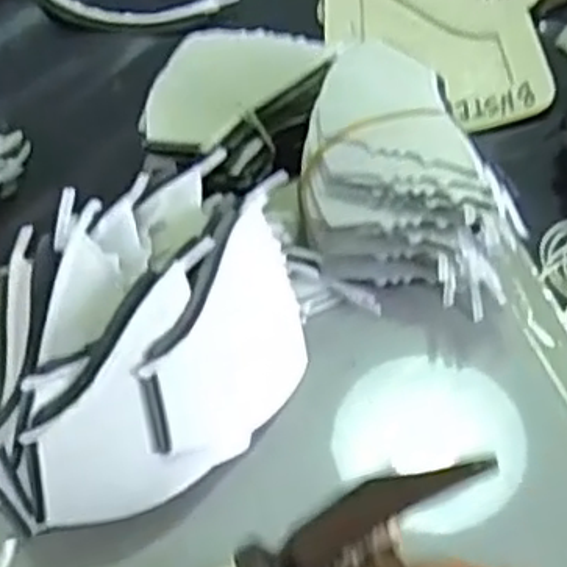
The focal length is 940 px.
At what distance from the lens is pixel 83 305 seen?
0.363 meters

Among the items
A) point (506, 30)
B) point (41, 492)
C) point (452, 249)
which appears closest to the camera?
point (41, 492)

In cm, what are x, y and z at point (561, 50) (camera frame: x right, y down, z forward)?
(15.6, -13.1, 51.4)

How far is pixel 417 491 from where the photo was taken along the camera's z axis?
11.94 inches

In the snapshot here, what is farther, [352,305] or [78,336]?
[352,305]

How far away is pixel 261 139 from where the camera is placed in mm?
454

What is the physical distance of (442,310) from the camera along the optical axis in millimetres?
402

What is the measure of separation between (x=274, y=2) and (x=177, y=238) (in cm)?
21.8

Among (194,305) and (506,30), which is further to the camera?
(506,30)

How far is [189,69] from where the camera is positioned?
454 millimetres

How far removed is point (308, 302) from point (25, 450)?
132 millimetres

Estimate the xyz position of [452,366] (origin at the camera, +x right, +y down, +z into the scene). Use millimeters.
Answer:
(71, 35, 392)

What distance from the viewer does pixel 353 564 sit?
30.0 centimetres

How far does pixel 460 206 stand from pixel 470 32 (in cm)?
18.0

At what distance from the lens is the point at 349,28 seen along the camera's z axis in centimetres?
51.9

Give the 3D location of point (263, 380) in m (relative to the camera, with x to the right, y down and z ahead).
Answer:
(-0.008, 0.039, 0.379)

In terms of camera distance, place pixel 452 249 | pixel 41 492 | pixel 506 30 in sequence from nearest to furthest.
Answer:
pixel 41 492
pixel 452 249
pixel 506 30

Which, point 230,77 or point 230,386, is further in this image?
point 230,77

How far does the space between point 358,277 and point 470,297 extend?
0.050 metres

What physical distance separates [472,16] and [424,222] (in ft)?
0.624

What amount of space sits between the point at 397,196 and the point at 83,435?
15.1 centimetres

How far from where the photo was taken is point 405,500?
30.3cm

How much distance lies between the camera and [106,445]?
342 millimetres
